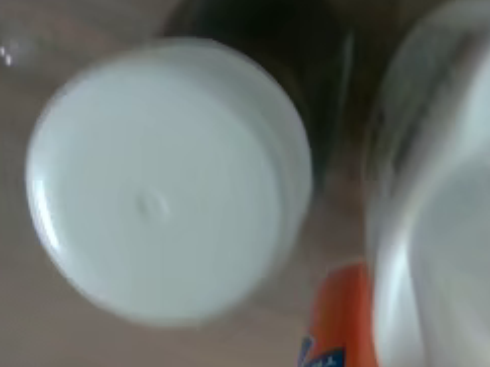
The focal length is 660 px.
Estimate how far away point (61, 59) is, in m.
0.18
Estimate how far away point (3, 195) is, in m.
0.19
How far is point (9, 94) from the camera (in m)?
0.18
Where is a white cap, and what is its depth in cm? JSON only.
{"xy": [171, 163], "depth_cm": 6.8}
